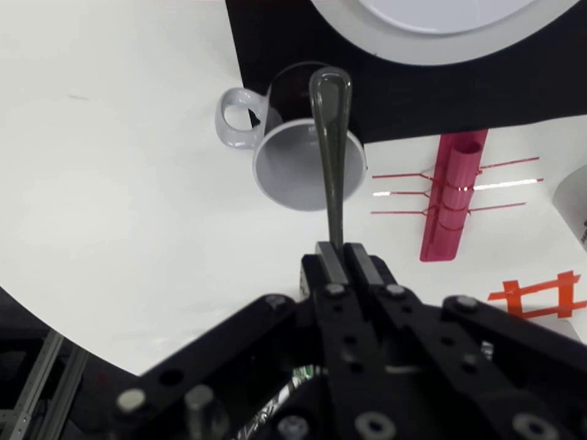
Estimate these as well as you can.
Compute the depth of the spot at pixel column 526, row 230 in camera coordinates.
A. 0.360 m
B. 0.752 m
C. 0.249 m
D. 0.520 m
D.
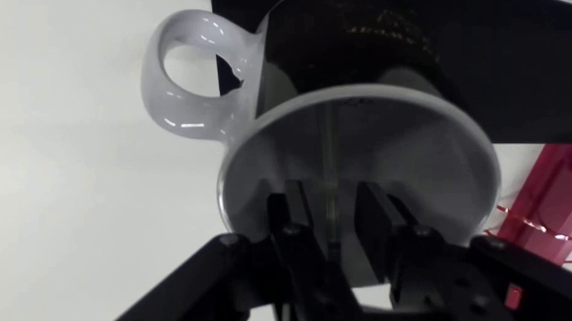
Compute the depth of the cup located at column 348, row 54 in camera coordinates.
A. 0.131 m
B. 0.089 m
A.
